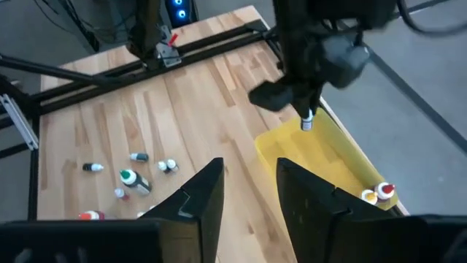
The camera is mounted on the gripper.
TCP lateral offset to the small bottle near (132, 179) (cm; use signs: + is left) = +21.3
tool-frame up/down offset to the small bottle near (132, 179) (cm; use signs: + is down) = +20.7
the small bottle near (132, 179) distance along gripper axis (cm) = 31.7
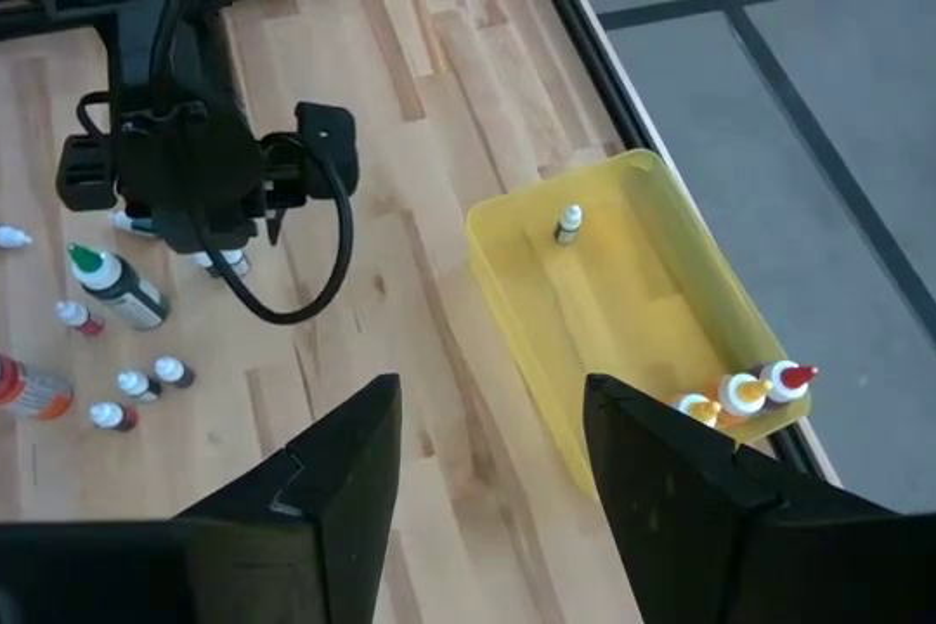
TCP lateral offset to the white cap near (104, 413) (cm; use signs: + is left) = +26.4
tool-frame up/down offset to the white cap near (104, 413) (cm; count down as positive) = +16.1
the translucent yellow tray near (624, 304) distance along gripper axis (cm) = 38.4
